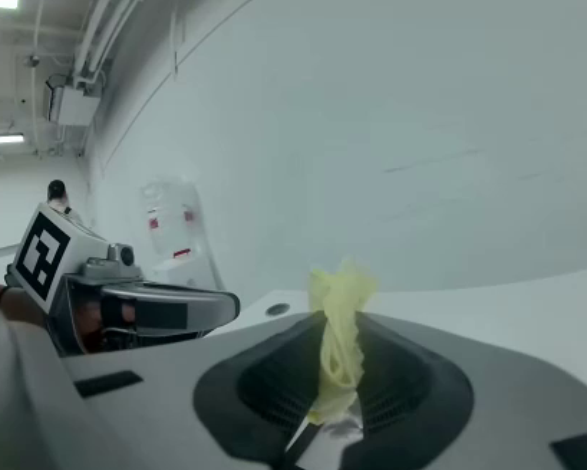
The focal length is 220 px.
What distance separates pixel (373, 131) from the camera? -> Approximately 0.632 m
depth check: pixel (543, 200) vs pixel (290, 194), which is farther -> Pixel (290, 194)
Estimate the camera's range to pixel (230, 49). -> Approximately 0.912 m
Is pixel (355, 128) farther from the camera than pixel (223, 212), or is it the other way around? -> Pixel (223, 212)
